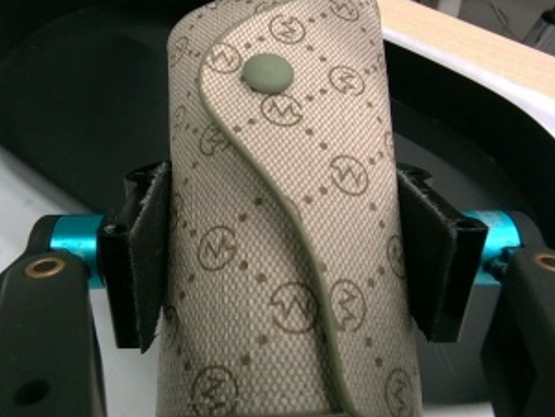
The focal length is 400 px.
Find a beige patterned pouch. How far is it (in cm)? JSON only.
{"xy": [289, 349], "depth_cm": 8.0}
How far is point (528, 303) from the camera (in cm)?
6.6
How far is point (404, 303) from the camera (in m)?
0.092
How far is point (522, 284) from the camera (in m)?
0.069
